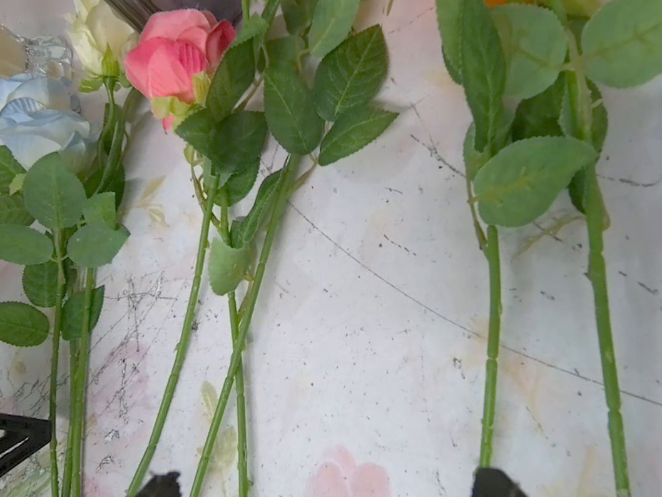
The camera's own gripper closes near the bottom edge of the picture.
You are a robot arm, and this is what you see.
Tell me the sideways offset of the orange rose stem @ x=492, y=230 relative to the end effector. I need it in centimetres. 7.6 right
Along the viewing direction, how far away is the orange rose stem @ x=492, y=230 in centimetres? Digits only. 19.1
